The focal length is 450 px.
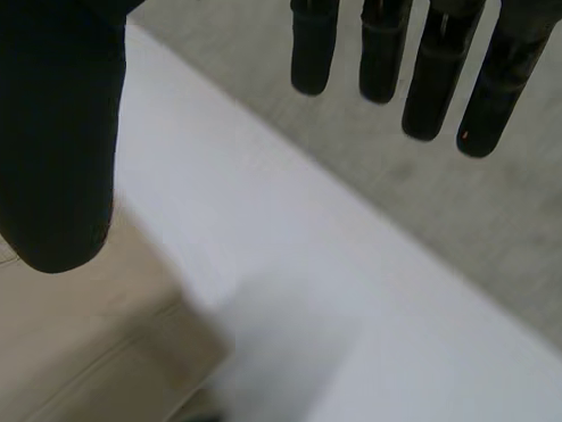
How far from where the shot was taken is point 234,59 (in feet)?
2.345

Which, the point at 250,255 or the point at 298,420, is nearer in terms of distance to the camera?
the point at 298,420

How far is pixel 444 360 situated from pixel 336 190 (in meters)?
0.282

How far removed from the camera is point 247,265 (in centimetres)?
43.9

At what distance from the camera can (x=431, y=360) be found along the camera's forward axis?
441 millimetres

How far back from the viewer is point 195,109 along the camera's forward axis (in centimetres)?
64.1

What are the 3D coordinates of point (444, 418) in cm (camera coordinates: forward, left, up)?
(38.5, -14.5, -18.4)

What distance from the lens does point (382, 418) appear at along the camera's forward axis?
36.0cm

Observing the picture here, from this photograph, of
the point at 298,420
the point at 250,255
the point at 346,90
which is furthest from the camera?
the point at 346,90

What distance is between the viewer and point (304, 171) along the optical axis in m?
0.645

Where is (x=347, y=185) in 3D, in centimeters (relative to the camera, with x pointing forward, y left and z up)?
(67.2, -10.0, 3.7)

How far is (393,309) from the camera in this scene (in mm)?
481

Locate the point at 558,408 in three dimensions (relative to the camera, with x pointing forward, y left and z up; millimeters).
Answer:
(480, -312, -223)

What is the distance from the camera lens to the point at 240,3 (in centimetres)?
69.1

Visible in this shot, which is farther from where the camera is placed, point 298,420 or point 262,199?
point 262,199

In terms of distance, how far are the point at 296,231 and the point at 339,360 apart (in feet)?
0.565

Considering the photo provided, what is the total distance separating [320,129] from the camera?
675mm

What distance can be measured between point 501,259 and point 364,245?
0.655ft

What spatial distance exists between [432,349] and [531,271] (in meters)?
0.228

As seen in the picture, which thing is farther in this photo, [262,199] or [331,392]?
[262,199]

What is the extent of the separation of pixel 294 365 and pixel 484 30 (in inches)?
18.27

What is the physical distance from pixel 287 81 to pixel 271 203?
23.8 centimetres

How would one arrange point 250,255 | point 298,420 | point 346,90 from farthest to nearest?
point 346,90 > point 250,255 > point 298,420
